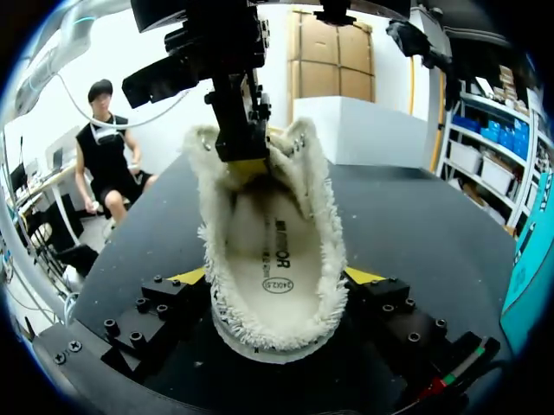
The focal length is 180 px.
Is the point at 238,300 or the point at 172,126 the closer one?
the point at 238,300

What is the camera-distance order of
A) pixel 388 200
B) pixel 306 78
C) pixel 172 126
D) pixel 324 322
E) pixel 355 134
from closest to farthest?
pixel 324 322, pixel 388 200, pixel 355 134, pixel 306 78, pixel 172 126

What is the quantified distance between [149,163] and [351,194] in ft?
5.78

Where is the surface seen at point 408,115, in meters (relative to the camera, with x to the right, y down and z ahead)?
(0.313, -0.215, 0.316)

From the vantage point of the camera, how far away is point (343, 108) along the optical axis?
0.30 metres

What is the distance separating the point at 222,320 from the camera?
0.07 meters

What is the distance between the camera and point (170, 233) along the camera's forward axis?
16.6 cm

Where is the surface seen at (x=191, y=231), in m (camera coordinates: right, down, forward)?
(-0.086, 0.026, 0.170)

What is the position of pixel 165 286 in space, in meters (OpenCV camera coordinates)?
(-0.053, 0.039, 0.070)

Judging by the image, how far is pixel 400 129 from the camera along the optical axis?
33.3 centimetres

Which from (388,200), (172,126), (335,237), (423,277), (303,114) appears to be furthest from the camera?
(172,126)

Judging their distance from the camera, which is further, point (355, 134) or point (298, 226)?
point (355, 134)

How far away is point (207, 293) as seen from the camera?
0.09m

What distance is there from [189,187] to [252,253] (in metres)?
0.20

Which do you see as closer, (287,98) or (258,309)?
(258,309)

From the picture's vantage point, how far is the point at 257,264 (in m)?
0.11

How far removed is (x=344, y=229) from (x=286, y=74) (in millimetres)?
1500

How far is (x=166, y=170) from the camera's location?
340 mm

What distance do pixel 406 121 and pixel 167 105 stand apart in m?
1.64

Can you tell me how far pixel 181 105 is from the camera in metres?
1.21

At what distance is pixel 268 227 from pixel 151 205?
0.19m

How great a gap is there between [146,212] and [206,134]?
0.509ft

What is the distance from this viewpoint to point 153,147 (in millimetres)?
1322
